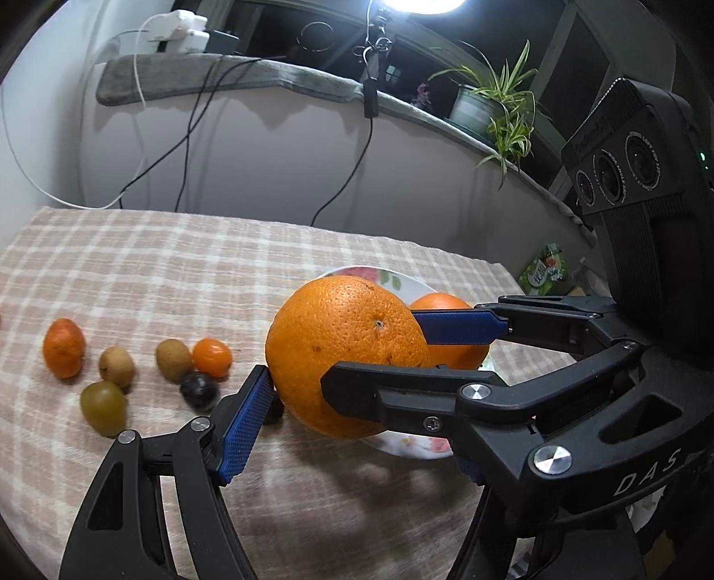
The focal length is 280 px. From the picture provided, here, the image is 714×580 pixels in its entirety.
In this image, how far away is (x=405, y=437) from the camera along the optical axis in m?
0.16

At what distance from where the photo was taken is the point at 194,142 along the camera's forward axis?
0.33 metres

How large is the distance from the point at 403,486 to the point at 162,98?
0.54 metres

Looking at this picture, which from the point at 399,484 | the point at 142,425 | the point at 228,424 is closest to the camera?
the point at 228,424

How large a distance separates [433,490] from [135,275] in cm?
29.7

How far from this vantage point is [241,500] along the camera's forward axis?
0.11m

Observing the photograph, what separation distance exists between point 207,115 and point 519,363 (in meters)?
0.56

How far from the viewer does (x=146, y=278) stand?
0.632 ft

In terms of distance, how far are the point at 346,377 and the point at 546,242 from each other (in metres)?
0.93

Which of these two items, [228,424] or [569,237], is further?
[569,237]

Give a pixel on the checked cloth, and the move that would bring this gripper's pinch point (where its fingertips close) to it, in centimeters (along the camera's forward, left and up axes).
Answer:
(179, 268), offset (8.6, 15.8, 6.0)

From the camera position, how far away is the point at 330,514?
12.3 cm

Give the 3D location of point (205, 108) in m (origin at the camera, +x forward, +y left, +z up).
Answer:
(0.264, 0.194, 0.250)

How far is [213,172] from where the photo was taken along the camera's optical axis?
38.1cm

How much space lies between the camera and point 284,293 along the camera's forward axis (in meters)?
0.24

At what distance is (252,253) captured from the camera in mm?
269

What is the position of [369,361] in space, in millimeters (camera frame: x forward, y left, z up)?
(94, -7, -23)
